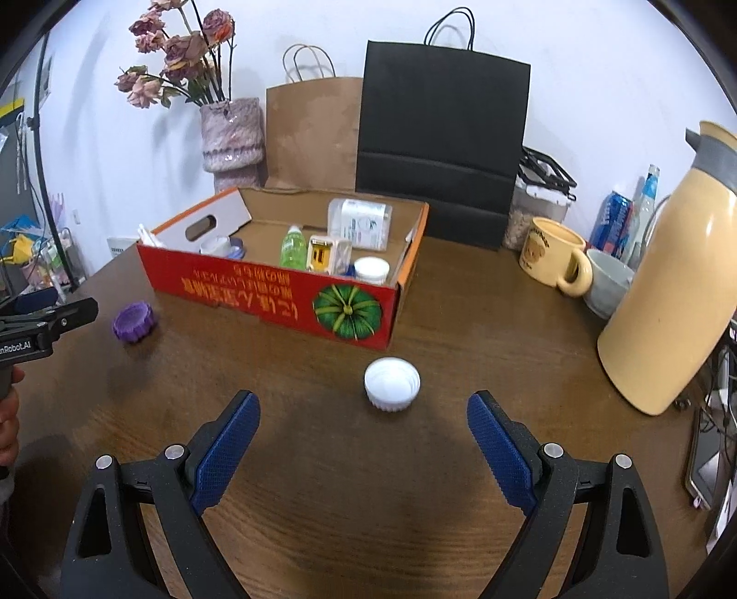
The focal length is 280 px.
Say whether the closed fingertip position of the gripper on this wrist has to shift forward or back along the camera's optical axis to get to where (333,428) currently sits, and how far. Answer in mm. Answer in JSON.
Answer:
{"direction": "forward", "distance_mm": 56}

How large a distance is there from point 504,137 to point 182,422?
50.3 cm

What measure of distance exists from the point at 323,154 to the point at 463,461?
0.490m

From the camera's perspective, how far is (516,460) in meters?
0.066

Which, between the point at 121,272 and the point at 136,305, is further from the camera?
the point at 121,272

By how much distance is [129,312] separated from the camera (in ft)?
0.780

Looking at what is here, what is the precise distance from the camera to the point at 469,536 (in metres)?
0.124

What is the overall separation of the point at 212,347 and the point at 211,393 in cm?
5.3

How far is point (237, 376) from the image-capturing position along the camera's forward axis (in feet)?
0.701

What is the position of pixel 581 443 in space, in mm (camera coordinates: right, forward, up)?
(182, 167, -110)

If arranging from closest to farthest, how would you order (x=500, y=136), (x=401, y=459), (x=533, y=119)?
(x=401, y=459) < (x=500, y=136) < (x=533, y=119)

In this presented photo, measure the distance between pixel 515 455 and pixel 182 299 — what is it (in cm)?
34.8

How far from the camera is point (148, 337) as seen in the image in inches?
9.28

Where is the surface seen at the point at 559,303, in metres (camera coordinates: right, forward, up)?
(0.266, 0.319, 0.012)

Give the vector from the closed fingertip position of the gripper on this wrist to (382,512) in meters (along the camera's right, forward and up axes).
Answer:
(0.010, 0.011, -0.084)

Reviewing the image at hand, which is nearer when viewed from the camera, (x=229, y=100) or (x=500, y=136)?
(x=500, y=136)

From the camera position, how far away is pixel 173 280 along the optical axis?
27.3 cm

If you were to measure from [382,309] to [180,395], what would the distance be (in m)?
0.181

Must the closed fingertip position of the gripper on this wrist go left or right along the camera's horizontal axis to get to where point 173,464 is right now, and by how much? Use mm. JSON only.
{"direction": "left", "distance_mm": 55}

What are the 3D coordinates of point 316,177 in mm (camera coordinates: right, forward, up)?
(-87, 466, 244)

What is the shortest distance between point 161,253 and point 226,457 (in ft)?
0.894

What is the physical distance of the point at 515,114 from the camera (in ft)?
0.945

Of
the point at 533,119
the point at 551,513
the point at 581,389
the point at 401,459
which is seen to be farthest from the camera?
the point at 533,119

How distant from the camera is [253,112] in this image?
40.7 cm

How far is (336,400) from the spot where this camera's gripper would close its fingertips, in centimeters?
8.3

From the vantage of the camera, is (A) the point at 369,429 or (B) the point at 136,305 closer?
(A) the point at 369,429

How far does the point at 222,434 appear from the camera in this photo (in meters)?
0.076
